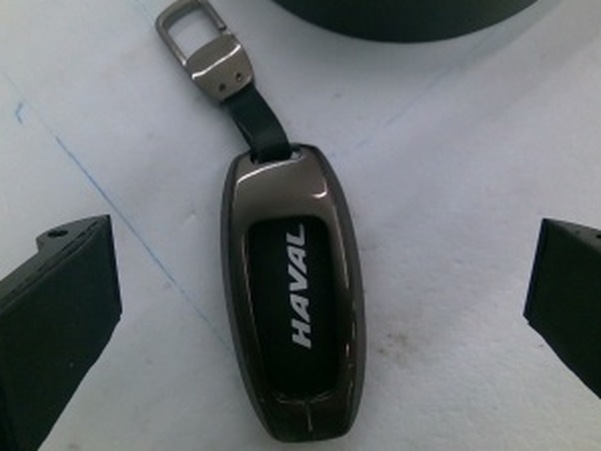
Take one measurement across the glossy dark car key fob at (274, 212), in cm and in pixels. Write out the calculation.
Physical span ~ 3.8 cm
Opposite edges: (222, 225), (343, 196)
Span in the image = sqrt((343 - 222)**2 + (225 - 196)**2) = 124 px
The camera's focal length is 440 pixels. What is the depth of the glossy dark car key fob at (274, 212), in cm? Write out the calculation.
Distance from the camera = focal length * physical span / span in the image = 440 * 3.8 / 124 = 13.5 cm
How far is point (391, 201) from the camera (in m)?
0.148
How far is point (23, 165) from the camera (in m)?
0.157
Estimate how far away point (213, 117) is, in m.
0.155
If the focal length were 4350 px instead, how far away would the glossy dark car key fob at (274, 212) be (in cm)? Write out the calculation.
Distance from the camera = focal length * physical span / span in the image = 4350 * 3.8 / 124 = 133.3 cm
